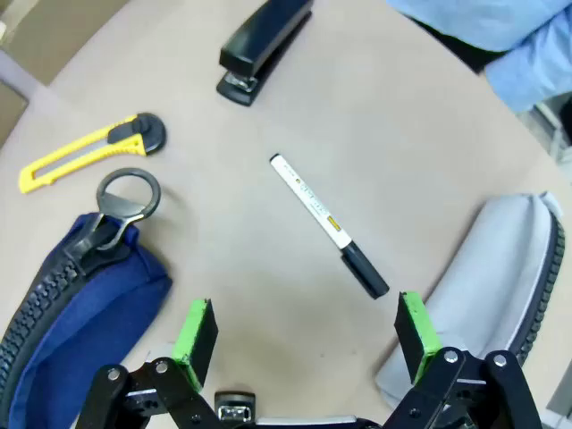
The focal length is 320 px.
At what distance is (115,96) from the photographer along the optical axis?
0.24 metres

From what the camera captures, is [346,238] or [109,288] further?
[346,238]

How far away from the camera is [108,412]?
0.07 m

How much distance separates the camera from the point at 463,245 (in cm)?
25.8

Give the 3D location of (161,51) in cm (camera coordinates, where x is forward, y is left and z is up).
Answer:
(25.0, 11.3, 15.3)

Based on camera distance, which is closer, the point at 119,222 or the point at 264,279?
the point at 119,222

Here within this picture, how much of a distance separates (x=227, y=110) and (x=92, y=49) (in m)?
0.16

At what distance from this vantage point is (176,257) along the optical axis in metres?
0.23

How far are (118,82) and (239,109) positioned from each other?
11.5 cm

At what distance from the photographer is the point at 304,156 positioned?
255 millimetres

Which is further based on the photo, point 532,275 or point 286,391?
point 286,391

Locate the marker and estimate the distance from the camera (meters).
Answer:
(327, 224), 0.250 meters

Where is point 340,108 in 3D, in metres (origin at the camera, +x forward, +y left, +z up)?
(0.263, -0.046, 0.096)

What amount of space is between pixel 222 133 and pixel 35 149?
0.18m

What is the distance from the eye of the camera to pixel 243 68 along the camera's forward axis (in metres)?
0.21

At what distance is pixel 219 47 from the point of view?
0.26 metres

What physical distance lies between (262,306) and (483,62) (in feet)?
1.28

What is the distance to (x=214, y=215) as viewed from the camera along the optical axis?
24.1cm
